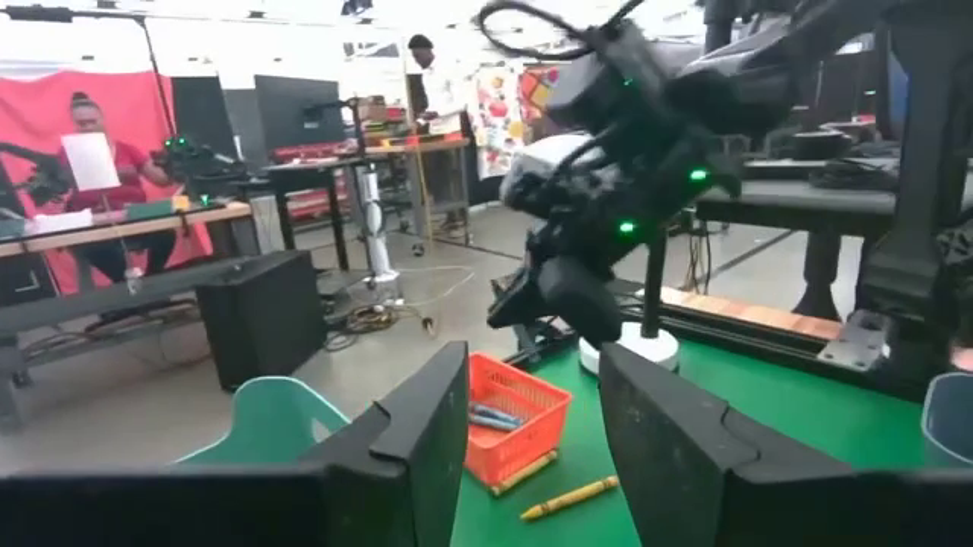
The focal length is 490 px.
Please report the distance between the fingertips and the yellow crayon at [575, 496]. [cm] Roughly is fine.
The distance separating the yellow crayon at [575, 496] from the fingertips is 35 cm.
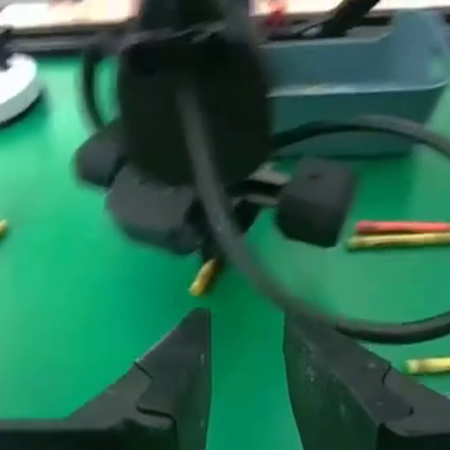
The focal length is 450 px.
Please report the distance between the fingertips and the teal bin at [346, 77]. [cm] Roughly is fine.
The distance separating the teal bin from the fingertips is 44 cm.
